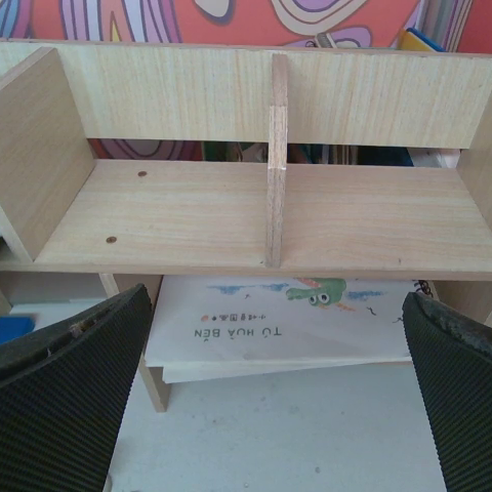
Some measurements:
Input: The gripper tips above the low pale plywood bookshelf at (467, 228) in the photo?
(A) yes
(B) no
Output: B
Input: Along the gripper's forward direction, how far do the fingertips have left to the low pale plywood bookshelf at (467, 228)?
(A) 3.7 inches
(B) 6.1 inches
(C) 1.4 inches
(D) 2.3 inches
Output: B
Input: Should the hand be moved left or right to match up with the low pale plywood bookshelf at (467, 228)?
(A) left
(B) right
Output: B
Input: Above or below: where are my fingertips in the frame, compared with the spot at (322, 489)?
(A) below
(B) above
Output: B
